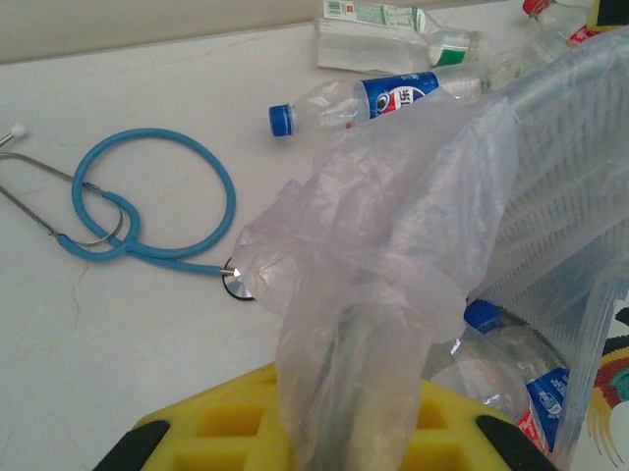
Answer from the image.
the blue stethoscope near (148, 206) depth (from camera) ... 37.5 cm
more remote of the point at (438, 428) and the point at (1, 358) ... The point at (1, 358)
the point at (163, 147) camera depth ... 40.0 cm
